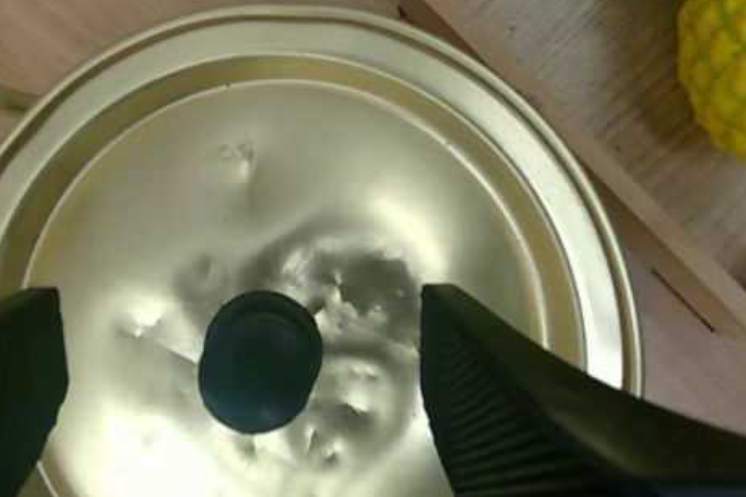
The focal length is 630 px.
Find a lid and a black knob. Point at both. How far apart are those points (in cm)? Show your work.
Lid: at (322, 157), depth ~ 15.9 cm
Black knob: at (261, 347), depth ~ 12.4 cm
Gap in the image plane ~ 3.9 cm
Depth gap = 15.9 - 12.4 = 3.5 cm
Total distance = sqrt(gap in the image plane**2 + depth gap**2) = sqrt(3.9**2 + 3.5**2) = 5.2 cm
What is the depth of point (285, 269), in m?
0.15
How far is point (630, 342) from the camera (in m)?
0.15
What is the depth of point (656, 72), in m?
0.22
